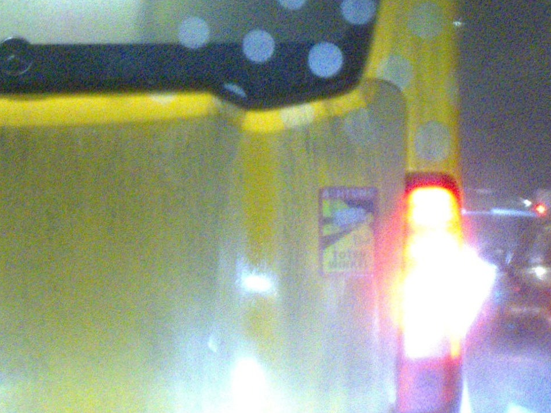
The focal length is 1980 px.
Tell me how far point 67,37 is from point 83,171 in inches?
14.5

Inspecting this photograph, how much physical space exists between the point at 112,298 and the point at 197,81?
0.63 metres

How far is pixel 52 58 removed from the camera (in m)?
5.36

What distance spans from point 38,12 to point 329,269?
3.46ft

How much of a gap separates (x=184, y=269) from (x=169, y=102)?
45cm

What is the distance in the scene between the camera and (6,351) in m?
5.33

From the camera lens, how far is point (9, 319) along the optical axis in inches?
211

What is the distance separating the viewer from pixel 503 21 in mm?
5423

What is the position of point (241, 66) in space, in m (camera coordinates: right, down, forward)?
(-0.09, -0.38, 5.41)

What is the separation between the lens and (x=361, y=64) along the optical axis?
5.41 metres

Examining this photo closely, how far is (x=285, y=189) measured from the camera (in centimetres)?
542

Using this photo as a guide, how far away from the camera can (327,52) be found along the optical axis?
5.43m

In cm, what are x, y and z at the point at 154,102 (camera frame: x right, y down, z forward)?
(-33, -28, 538)

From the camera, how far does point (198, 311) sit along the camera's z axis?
538 cm

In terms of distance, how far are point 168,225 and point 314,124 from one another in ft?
1.59

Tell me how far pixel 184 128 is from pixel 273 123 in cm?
25

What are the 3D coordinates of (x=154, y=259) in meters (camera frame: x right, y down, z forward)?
(-0.33, 0.14, 5.34)

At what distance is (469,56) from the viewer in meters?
5.44
